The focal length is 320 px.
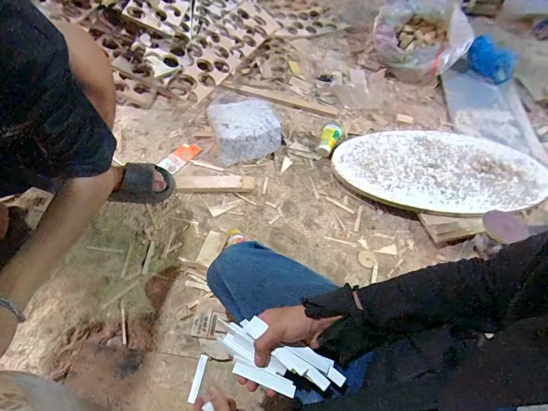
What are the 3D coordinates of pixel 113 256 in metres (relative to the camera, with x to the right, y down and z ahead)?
(-0.385, 0.124, 0.738)

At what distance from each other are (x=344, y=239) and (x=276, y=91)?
657 millimetres

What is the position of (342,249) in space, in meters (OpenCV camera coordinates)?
(0.170, 0.111, 0.807)

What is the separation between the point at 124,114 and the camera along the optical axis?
102.4cm

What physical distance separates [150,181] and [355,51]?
3.447 ft

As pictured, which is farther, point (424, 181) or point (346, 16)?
point (346, 16)

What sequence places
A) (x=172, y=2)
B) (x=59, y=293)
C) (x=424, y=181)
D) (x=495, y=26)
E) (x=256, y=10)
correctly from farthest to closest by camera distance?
(x=495, y=26) → (x=256, y=10) → (x=172, y=2) → (x=424, y=181) → (x=59, y=293)

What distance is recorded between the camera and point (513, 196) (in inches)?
35.72

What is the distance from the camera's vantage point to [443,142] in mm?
1024

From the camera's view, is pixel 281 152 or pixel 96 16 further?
pixel 96 16

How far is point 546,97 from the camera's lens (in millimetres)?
1354

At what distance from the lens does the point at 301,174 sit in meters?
0.94

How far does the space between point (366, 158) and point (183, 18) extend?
781mm

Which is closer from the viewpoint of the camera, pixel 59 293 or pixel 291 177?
pixel 59 293

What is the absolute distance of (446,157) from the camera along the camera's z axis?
3.232ft

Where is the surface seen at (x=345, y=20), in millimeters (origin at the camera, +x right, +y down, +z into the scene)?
(334, -879, 1578)

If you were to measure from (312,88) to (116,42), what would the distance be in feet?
2.43

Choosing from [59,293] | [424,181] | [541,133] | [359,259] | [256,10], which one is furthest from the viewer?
[256,10]

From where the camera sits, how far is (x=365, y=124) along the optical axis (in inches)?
43.96

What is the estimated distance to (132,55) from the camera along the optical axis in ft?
3.75

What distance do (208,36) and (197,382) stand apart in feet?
3.55

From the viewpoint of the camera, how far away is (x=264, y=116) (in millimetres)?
941

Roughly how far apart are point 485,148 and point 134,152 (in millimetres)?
1073
